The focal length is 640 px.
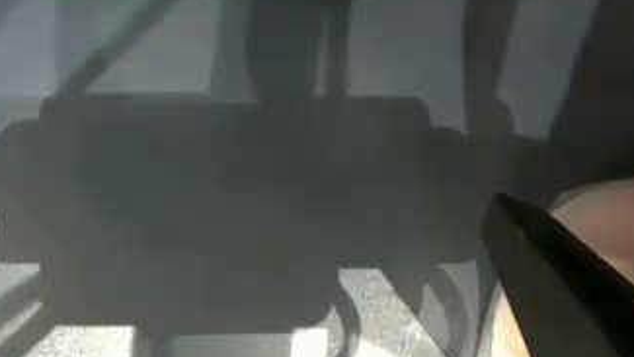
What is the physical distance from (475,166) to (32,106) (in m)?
0.108

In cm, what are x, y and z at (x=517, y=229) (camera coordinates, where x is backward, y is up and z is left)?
(-13.0, -1.0, -3.7)

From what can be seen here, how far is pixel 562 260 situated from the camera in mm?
119

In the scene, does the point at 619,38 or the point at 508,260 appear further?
the point at 619,38

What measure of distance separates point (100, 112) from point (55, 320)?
0.053 meters

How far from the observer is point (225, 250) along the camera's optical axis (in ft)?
0.512

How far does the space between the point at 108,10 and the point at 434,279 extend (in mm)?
103

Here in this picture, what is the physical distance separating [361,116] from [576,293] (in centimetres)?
6.7

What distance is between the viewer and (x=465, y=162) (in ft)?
0.547

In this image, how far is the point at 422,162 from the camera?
0.165 m

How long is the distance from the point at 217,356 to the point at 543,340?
0.076 metres

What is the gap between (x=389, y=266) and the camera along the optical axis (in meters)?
0.165

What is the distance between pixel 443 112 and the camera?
0.539 ft

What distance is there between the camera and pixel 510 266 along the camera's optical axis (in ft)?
0.441

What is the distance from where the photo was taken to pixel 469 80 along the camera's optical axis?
165 mm

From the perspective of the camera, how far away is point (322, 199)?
160 mm

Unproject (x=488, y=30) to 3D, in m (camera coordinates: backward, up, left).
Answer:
(-0.164, 0.034, -0.039)

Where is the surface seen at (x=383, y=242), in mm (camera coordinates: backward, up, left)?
(-164, -16, -16)

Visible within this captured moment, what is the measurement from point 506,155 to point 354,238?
4.2cm

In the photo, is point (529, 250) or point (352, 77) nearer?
point (529, 250)

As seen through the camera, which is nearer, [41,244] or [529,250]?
[529,250]
